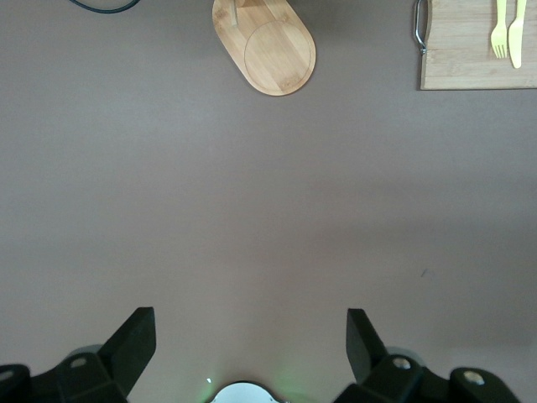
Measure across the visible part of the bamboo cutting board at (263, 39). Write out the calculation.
Actual size ≈ 13.7 cm
Opposite edges: (233, 60), (298, 17)
Size in pixels = √((298 − 233)² + (60 − 17)²) = 78 px
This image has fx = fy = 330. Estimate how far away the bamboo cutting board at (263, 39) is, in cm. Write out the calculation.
Distance from the camera = focal length × actual size / size in pixels = 330 × 13.7 / 78 = 58.0 cm
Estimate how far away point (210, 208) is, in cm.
64.9
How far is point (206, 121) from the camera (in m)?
0.617
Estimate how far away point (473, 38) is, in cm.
56.5
